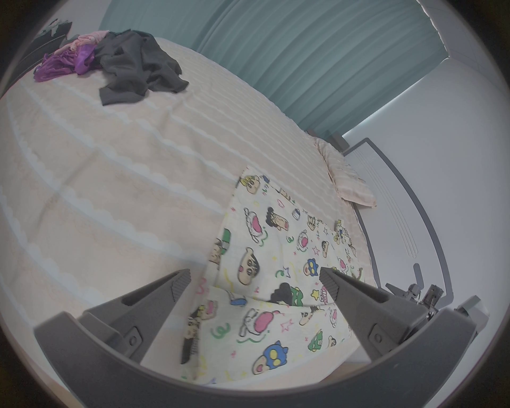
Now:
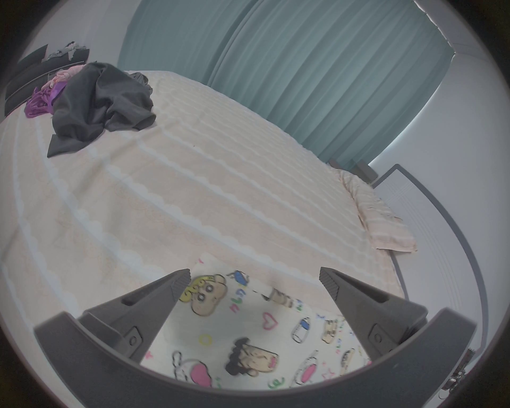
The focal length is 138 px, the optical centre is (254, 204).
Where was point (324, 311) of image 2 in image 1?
[307, 210]
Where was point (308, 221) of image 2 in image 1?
[292, 165]
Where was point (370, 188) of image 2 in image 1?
[341, 156]
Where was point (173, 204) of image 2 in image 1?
[223, 142]
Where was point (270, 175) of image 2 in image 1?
[266, 134]
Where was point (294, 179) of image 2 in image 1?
[281, 139]
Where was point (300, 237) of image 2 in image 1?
[288, 172]
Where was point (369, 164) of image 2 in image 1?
[342, 136]
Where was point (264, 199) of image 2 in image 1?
[266, 147]
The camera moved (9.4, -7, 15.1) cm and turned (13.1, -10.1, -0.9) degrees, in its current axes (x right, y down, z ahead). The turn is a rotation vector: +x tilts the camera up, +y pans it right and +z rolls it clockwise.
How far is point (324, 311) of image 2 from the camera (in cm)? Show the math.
Match in image 1: (307, 210)
Lens distortion: too large to triangulate
Estimated depth ≈ 17.4 cm
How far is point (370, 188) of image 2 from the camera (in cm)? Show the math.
Match in image 1: (341, 156)
Lens distortion: too large to triangulate
Estimated depth ≈ 87.0 cm
